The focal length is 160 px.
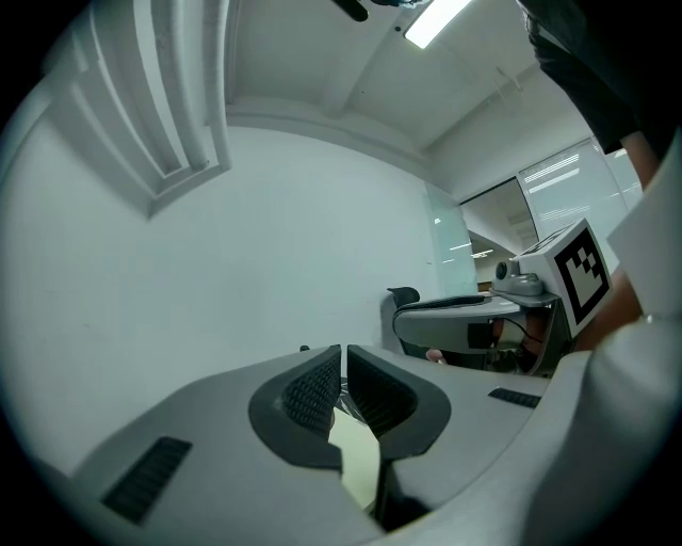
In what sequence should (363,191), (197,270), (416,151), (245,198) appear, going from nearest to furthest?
(197,270)
(245,198)
(363,191)
(416,151)

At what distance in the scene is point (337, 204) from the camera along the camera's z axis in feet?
4.294

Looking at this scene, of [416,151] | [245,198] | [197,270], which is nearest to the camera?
[197,270]

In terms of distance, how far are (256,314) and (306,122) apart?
7.018 ft

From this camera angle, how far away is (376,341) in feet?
4.024

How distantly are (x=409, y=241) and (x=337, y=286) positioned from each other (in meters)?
0.940

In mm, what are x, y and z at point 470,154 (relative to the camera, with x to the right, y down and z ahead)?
(2171, -1923, 1920)

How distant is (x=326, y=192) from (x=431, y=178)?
6.948 feet

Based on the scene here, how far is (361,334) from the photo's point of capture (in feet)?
3.892

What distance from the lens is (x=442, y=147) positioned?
89.26 inches

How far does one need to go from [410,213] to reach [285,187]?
1337mm

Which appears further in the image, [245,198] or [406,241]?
[406,241]

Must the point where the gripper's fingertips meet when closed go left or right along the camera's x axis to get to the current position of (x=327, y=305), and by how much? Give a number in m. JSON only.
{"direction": "left", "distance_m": 0.105}

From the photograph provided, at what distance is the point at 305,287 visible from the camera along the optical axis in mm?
1084

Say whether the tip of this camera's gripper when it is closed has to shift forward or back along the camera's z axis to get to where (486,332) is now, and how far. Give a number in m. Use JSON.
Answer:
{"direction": "back", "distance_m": 0.026}

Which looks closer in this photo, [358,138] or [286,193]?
[286,193]

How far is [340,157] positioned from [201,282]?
160.7cm

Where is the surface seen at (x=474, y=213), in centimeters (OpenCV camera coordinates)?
(278.7, -113.9, 270.0)

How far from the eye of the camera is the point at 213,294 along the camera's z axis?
0.836m

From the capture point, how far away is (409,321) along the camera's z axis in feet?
0.410

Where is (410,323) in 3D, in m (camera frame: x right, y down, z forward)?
(0.058, 0.046, 0.124)

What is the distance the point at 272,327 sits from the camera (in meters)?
0.948

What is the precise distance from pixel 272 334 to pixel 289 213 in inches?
33.45

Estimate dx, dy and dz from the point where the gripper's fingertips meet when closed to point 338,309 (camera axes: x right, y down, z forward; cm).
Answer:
(-3.0, 25.0, 103.8)

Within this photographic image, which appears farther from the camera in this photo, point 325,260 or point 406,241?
point 406,241

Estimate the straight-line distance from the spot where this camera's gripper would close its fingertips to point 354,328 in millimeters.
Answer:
1139

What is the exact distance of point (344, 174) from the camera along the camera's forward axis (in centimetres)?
140.9
